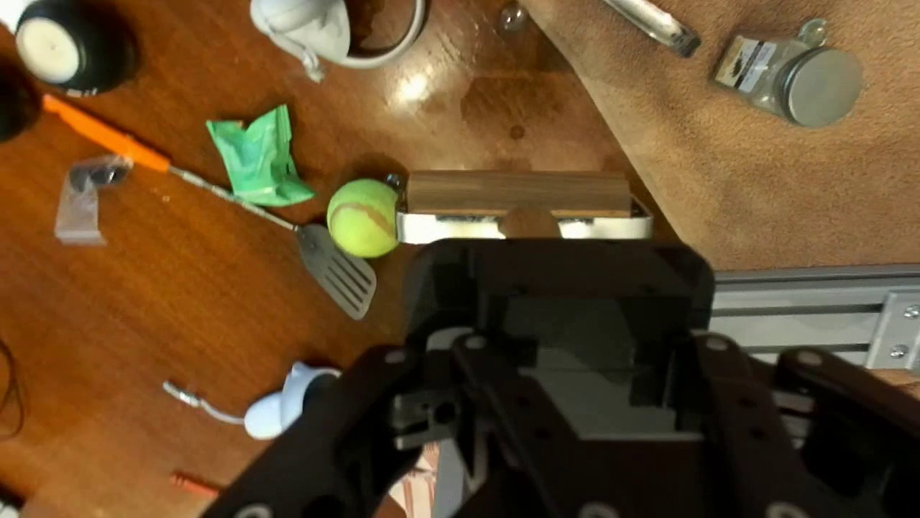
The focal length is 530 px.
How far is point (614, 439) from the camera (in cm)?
9.6
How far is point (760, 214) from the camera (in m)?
0.442
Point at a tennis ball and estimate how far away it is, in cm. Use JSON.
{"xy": [362, 203], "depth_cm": 40.1}
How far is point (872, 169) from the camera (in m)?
0.418
